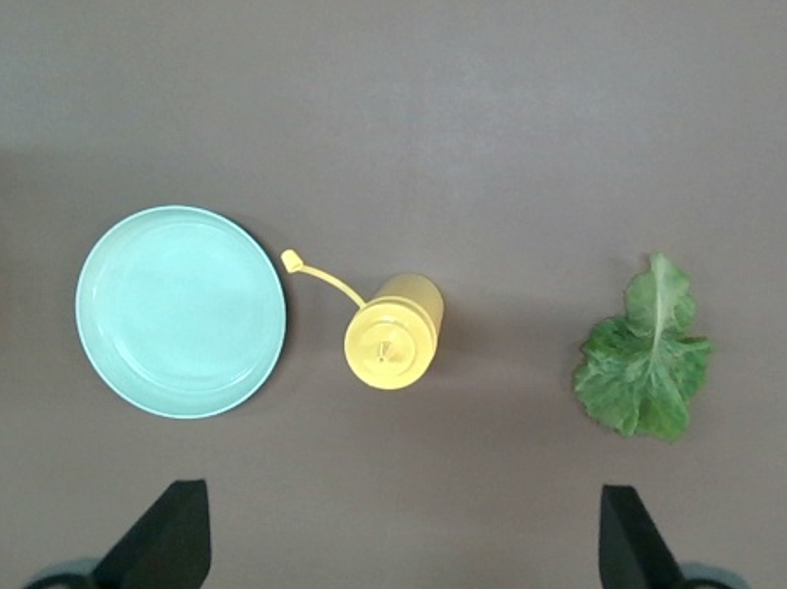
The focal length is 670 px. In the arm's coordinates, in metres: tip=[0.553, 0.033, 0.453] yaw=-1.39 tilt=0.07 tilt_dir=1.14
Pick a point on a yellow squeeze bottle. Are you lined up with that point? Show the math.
Yellow squeeze bottle: pixel (391, 334)
Spot straight below the gripper: (469, 287)
Gap right in the picture ≈ -0.048 m
Gap up in the picture ≈ -0.012 m
Picture right, in the arm's axes = (cos(yaw), sin(yaw)) = (cos(-1.39), sin(-1.39)) = (0.180, -0.984)
Picture up, in the arm's axes = (-sin(yaw), cos(yaw)) = (0.984, 0.180)
Move = gap right · picture right + gap up · picture up = -0.048 · (0.180, -0.984) + (-0.012) · (0.984, 0.180) = (-0.020, 0.045) m
New position = tip + move = (0.553, 0.033) + (-0.020, 0.045) = (0.533, 0.078) m
Length of the move = √((-0.020)² + 0.045²) = 0.049 m
Lined up (within 0.02 m)? 0.049 ≥ 0.02, so no
